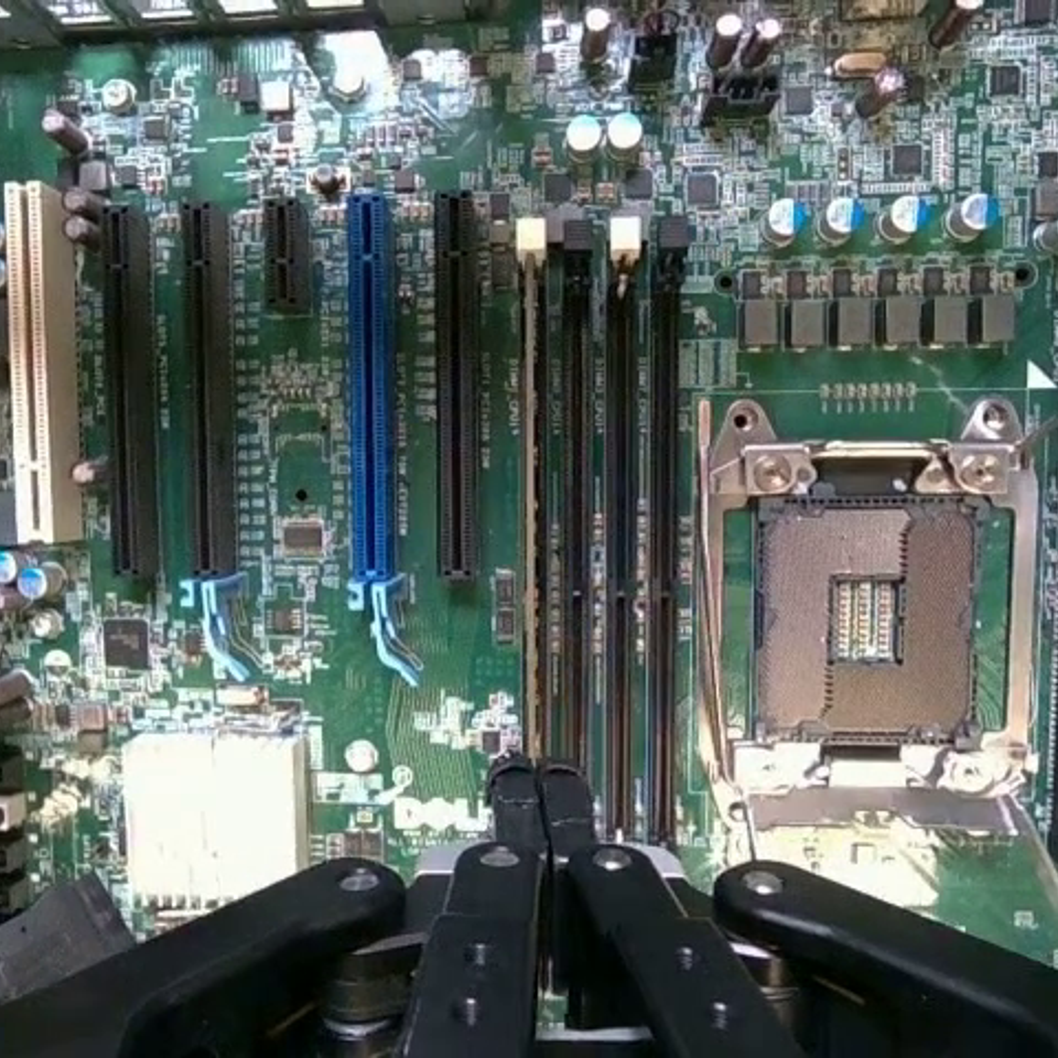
Operator: To tow the empty processor socket toward the nearer side edge of the picture, do you pull it left?
Robot: No
Operator: If this photo were printed mirror-reversed across a two-page spread, which page would the empty processor socket be on, right or left?
Robot: Left
Operator: If this picture were projected onto a screen, which side would the main board at x=287, y=441 be on for the audience in front: left or right?
Robot: Left
